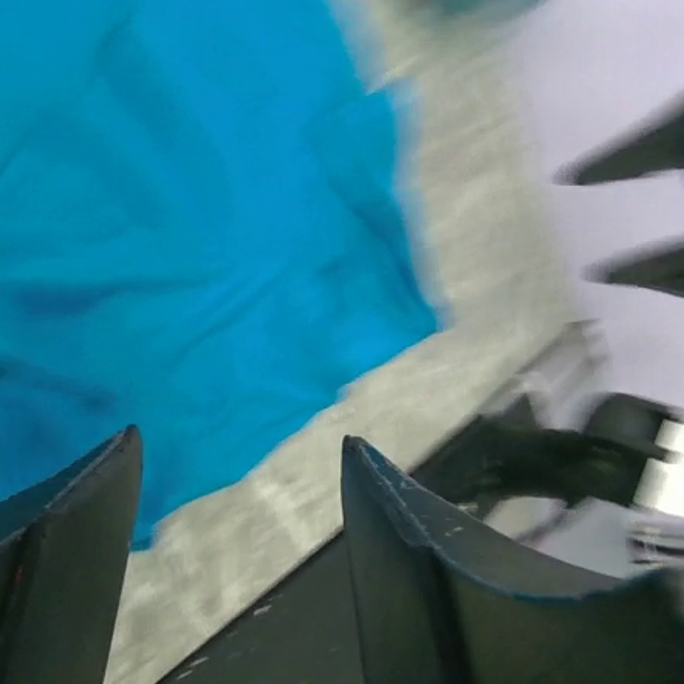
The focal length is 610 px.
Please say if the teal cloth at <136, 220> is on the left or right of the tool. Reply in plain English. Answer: The side of the gripper that the teal cloth at <136, 220> is on is the left.
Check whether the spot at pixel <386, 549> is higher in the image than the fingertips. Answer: No.
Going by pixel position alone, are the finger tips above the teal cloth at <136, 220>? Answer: No.
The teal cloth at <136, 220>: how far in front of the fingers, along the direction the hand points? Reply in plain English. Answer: Measured along the approach axis, the fingertips are short of the teal cloth at <136, 220> by 20.3 centimeters.
